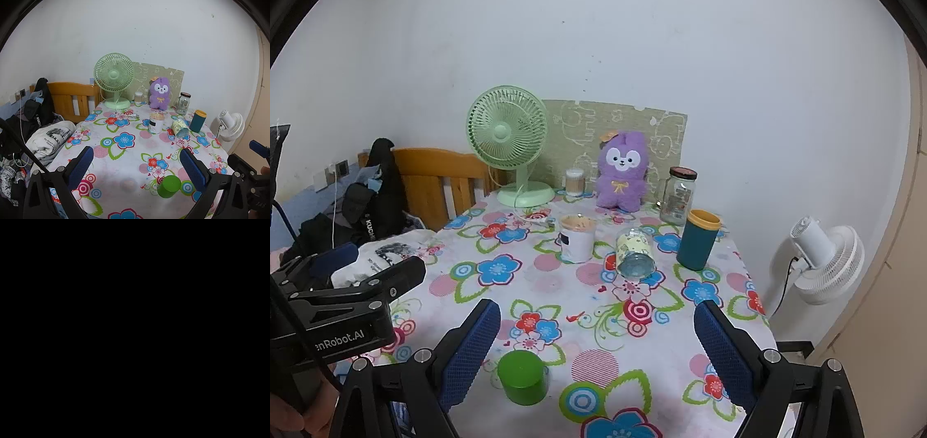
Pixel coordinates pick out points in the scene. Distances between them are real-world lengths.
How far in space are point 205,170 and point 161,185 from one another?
185 millimetres

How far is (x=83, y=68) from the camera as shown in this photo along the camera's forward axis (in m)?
0.648

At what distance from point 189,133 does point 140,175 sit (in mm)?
341

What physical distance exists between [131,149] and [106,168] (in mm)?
113

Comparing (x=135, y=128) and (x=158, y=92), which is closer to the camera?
(x=135, y=128)

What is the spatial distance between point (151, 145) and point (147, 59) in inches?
21.78

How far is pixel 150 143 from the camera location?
15.30 inches

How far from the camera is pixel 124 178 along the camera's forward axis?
249 mm

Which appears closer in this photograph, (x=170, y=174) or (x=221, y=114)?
(x=170, y=174)

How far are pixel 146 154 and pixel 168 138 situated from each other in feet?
0.444

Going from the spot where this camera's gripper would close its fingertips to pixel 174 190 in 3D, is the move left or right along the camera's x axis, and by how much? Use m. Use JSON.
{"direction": "right", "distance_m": 0.087}

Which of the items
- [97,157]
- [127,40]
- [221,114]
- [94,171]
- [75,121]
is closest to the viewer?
[94,171]

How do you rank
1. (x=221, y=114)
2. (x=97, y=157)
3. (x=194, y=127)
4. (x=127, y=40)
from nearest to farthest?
(x=97, y=157) < (x=194, y=127) < (x=127, y=40) < (x=221, y=114)

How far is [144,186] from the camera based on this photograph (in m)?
0.231

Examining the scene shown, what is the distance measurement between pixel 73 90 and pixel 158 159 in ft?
2.529

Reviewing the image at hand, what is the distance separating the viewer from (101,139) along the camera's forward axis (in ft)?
1.226

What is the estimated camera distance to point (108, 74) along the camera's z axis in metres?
0.474

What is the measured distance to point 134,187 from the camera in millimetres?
227

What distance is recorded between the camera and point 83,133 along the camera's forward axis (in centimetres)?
38.8

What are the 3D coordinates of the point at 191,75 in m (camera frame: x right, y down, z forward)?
(0.410, -0.313, 0.648)

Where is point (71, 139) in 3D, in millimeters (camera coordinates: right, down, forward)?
(-254, 86, 344)

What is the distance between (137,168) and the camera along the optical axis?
282mm

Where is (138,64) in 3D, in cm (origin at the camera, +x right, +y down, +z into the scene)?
(1.7, -36.0, 64.6)

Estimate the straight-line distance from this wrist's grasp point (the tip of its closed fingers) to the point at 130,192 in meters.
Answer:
0.176

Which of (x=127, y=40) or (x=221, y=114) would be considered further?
(x=221, y=114)

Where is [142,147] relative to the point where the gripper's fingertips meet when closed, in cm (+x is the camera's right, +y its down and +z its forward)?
(2.3, 7.4, 23.3)

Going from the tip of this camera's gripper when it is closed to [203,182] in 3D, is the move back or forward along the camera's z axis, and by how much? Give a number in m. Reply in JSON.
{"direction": "back", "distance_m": 0.076}
